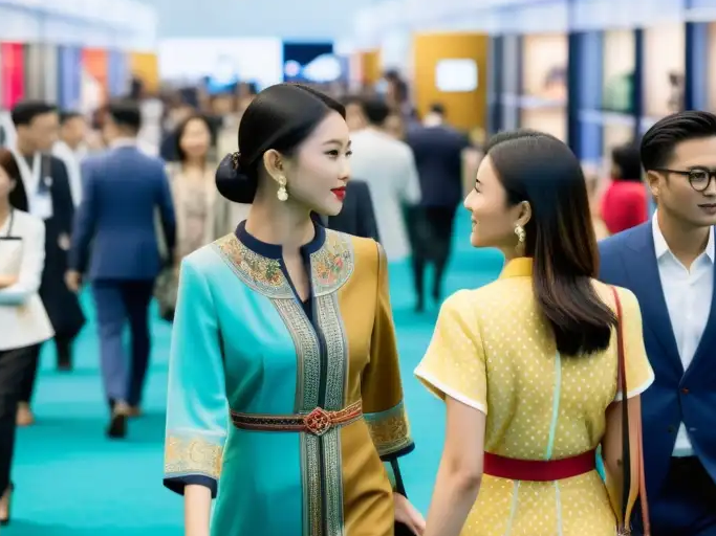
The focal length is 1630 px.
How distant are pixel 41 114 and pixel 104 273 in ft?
3.42

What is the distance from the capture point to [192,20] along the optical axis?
47.7 meters

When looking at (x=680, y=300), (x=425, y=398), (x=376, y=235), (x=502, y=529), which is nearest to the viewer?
(x=502, y=529)

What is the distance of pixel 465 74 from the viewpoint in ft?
64.7

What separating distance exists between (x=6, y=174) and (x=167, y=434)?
11.9 ft

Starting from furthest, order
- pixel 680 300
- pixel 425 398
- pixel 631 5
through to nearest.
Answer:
pixel 631 5 → pixel 425 398 → pixel 680 300

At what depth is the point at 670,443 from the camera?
11.4 ft

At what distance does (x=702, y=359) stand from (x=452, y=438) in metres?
0.92

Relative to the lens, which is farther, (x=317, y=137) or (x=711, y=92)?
(x=711, y=92)

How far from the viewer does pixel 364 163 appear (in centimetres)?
1075

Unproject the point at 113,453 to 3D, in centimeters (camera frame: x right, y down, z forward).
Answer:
(-118, 90, 783)

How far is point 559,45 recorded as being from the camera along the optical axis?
16.1 m

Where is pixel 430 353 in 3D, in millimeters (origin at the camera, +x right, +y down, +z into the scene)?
(127, 150, 2881)

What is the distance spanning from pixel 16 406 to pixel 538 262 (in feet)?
12.3

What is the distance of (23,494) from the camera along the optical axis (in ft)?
23.2

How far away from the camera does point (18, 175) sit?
6256 millimetres

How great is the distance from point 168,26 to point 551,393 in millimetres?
45656

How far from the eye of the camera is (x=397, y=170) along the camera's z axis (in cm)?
1082

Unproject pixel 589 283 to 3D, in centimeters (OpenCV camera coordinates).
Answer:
(41, 3, 290)

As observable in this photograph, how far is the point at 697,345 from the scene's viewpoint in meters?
3.52

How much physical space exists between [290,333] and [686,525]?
3.69 ft

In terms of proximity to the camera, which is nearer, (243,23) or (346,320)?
(346,320)

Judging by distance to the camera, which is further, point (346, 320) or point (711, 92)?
point (711, 92)
